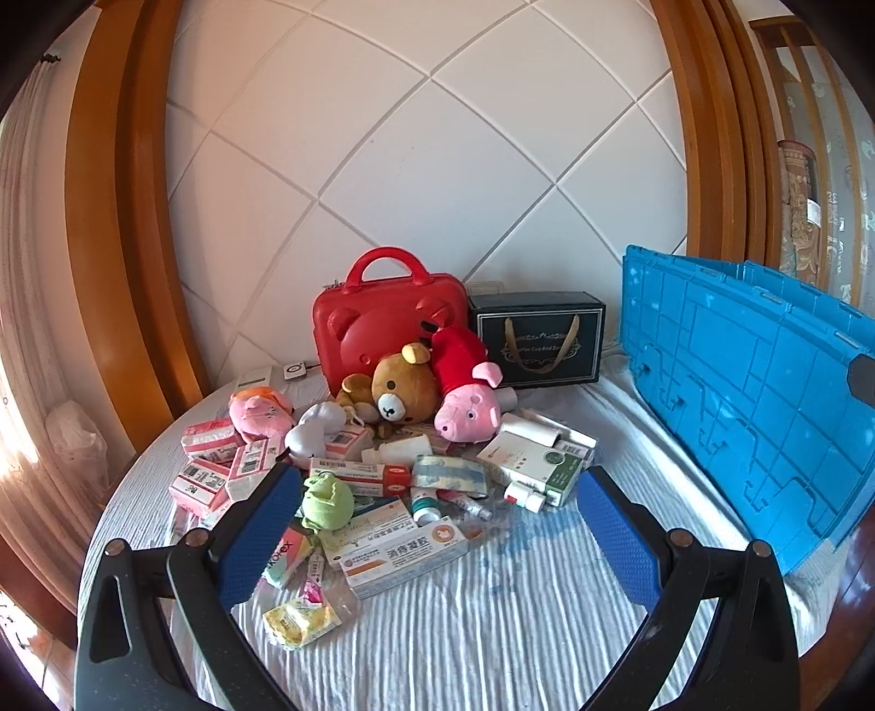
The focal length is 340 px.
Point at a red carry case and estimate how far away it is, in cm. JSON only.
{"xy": [362, 322], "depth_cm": 57.9}
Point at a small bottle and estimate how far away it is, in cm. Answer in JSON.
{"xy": [518, 492], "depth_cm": 40.9}
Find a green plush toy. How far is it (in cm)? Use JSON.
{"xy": [326, 505], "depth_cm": 35.4}
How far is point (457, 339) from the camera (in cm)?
54.7
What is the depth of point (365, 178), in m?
0.694
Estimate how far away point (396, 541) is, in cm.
35.2
